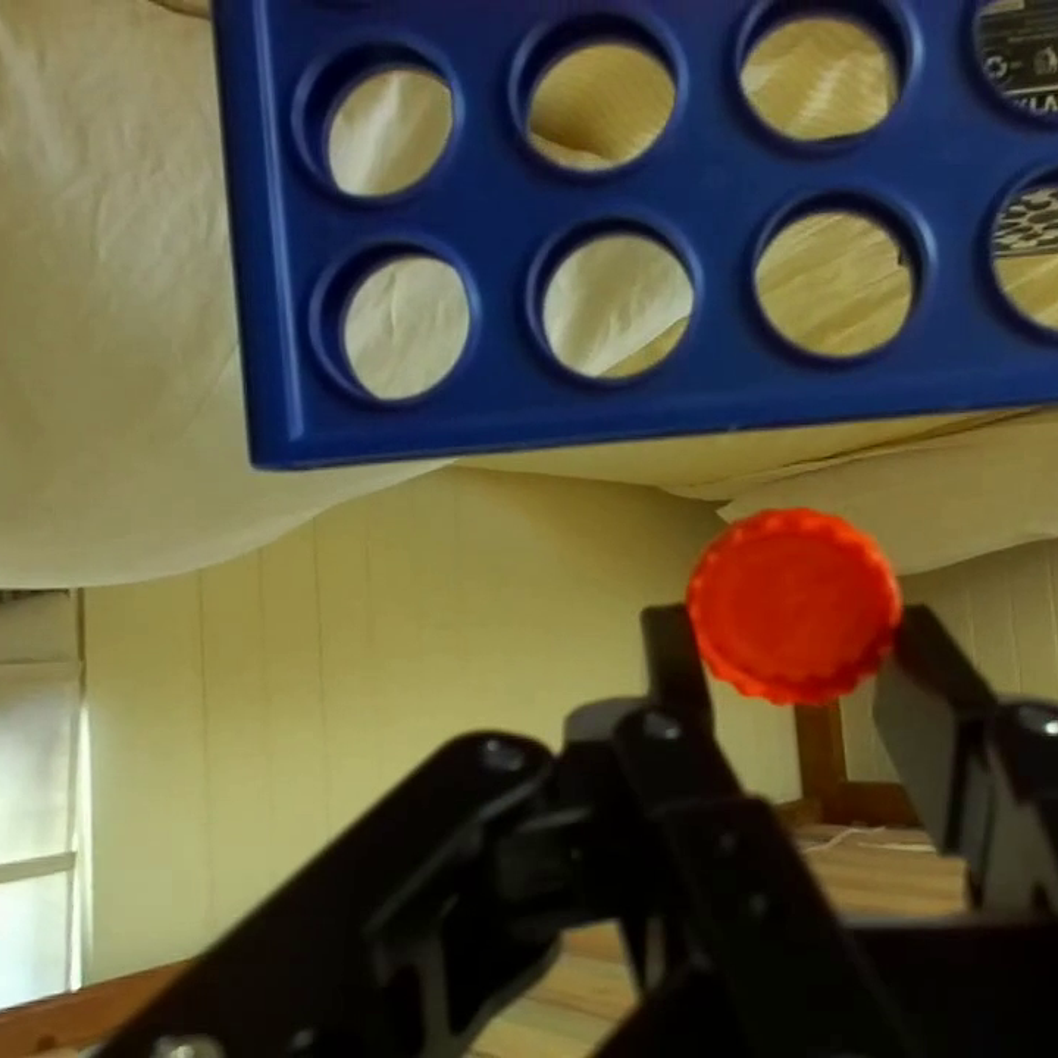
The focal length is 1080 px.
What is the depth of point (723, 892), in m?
0.091
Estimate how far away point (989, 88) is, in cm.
16.1
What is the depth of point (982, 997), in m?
0.088
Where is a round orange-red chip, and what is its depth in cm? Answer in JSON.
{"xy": [794, 597], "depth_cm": 15.7}
